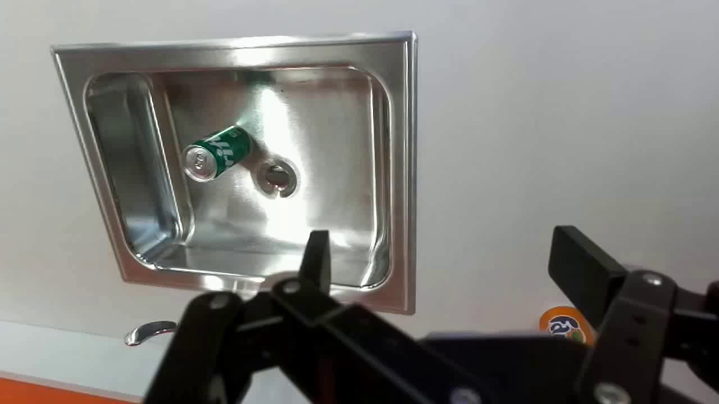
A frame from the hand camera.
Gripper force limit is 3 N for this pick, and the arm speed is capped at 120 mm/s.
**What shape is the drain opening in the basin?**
round

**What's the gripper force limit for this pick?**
The gripper force limit is 3 N.

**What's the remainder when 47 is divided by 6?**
The remainder is 5.

**Is pixel (321, 127) nearer to the point the photo was taken from than pixel (418, 208)?**
No.

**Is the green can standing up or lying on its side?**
lying on its side

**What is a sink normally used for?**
It's used for washing things and draining away the water.

